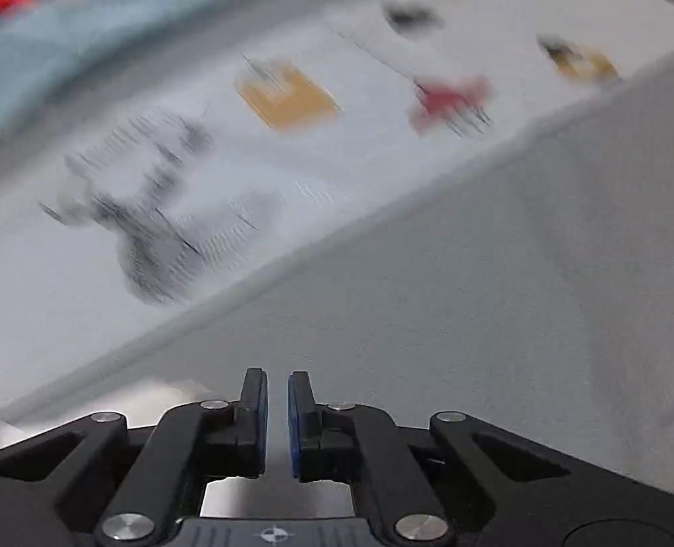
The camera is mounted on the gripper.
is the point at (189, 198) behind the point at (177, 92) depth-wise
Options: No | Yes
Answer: No
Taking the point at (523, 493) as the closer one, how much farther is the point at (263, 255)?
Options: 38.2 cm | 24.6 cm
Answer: 24.6 cm
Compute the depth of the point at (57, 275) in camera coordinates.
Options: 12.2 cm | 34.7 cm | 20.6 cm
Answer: 34.7 cm
